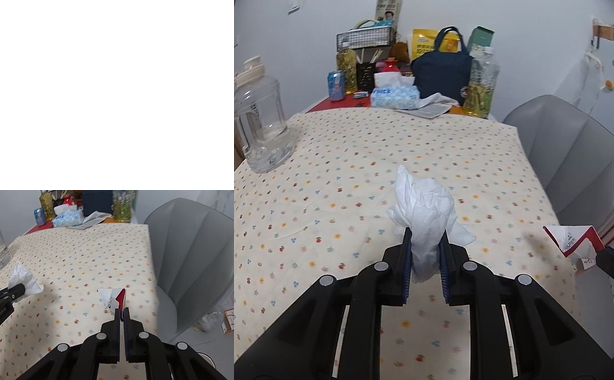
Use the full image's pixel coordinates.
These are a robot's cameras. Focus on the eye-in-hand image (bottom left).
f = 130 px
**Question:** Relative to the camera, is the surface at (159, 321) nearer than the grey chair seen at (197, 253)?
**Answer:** No

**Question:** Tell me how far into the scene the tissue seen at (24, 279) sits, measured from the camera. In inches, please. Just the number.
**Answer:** 6.5

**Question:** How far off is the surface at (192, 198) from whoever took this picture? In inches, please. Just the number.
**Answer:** 26.9

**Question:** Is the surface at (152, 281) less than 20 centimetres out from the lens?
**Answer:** No

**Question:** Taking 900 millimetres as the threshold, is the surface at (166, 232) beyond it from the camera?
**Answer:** No

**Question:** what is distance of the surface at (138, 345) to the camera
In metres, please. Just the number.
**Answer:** 0.074

